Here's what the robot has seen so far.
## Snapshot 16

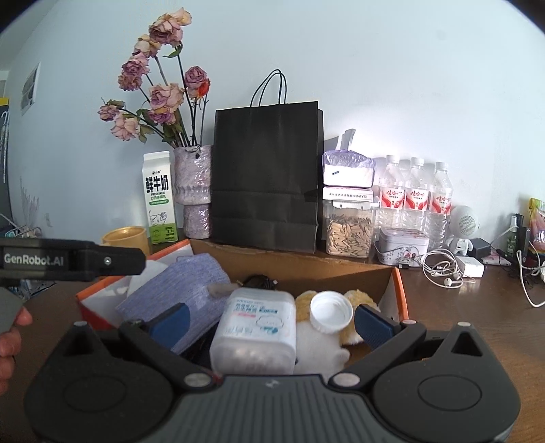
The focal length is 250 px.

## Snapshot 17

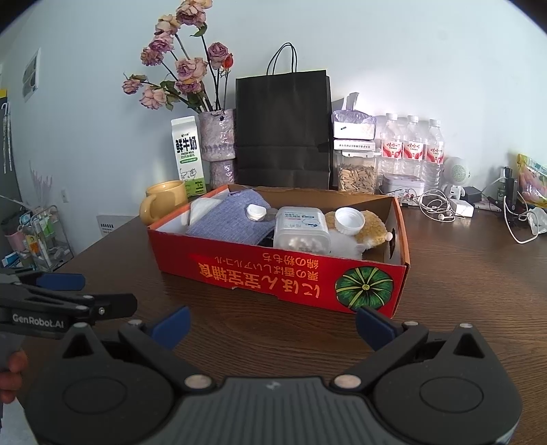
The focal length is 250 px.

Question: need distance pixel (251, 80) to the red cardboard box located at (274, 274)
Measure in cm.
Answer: 55.7

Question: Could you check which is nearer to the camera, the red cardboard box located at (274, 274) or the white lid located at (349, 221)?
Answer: red cardboard box

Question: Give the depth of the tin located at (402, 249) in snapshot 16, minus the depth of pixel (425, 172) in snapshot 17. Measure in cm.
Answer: -11.9

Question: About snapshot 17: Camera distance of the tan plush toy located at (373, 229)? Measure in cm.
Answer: 34.0

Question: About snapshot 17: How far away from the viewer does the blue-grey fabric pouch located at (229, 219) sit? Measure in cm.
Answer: 34.2

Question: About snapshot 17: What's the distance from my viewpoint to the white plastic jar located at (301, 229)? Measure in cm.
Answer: 27.7

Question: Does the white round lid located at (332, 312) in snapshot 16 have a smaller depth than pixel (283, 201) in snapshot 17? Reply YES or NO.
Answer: YES.

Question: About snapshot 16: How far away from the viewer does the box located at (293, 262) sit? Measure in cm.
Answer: 35.4

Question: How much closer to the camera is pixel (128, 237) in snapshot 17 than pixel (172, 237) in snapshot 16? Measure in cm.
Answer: 13.2

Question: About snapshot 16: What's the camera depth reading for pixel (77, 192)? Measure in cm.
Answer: 94.0

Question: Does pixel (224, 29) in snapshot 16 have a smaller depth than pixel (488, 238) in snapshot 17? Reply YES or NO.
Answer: NO.

